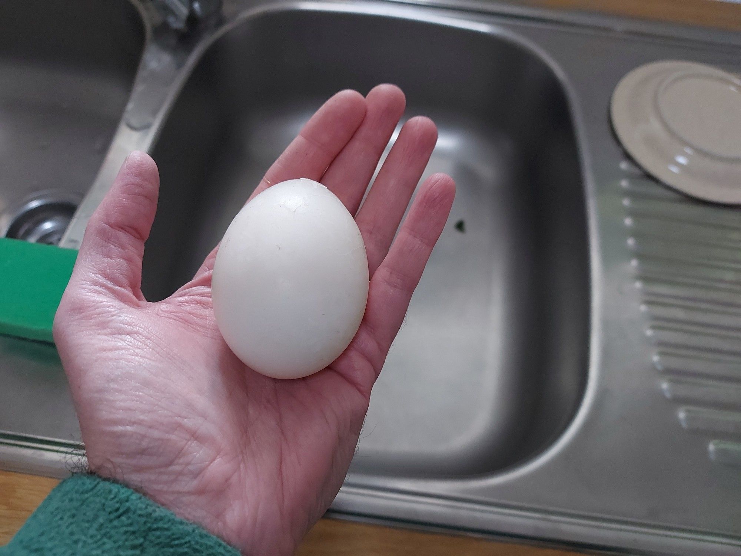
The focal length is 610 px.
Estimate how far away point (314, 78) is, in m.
0.451
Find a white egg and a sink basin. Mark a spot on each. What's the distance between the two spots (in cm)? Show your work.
White egg: at (289, 279), depth ≈ 25.6 cm
Sink basin: at (483, 259), depth ≈ 41.8 cm
Gap across the image ≈ 11.2 cm
Depth gap = 41.8 - 25.6 = 16.2 cm
Straight-line distance = √(gap across the image² + depth gap²) = √(11.2² + 16.2²) = 19.7 cm
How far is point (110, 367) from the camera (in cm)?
24.8
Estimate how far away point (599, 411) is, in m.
0.303
